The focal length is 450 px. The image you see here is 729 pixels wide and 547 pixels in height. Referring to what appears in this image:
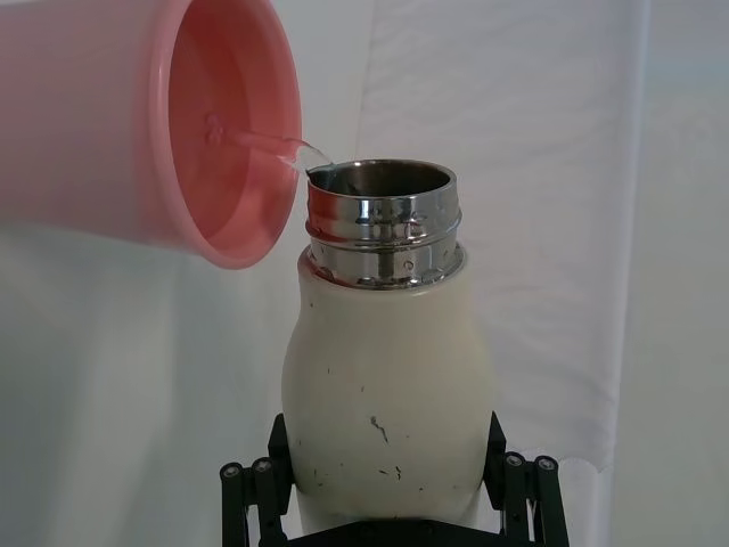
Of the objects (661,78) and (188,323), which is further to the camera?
(661,78)

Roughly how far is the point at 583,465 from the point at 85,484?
413 millimetres

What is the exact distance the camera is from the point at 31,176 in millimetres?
92

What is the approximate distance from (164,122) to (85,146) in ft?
0.061

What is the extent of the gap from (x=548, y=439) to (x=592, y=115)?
327 mm

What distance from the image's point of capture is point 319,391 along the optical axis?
0.416 ft

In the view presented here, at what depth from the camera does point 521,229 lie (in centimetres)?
45.9

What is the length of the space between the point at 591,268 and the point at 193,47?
0.423 m

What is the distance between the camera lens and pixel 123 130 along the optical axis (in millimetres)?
78

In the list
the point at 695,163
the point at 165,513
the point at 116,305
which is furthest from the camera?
the point at 695,163

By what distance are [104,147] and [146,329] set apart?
136mm

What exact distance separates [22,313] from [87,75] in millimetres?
98

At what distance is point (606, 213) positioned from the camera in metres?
0.444

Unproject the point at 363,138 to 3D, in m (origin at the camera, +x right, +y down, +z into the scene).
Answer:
(-0.005, -0.160, 0.504)

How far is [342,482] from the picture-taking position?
133 millimetres

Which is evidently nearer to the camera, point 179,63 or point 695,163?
point 179,63

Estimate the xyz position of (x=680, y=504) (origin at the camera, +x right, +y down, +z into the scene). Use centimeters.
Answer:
(33.7, 24.1, 48.0)

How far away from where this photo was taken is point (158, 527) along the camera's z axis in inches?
8.73

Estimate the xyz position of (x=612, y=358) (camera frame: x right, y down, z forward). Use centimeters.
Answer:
(23.7, 7.5, 43.2)

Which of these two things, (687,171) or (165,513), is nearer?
(165,513)

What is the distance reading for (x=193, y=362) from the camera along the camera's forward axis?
0.237 meters

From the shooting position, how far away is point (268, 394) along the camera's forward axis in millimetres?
341

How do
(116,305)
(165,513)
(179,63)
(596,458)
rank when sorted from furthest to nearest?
(596,458)
(165,513)
(116,305)
(179,63)
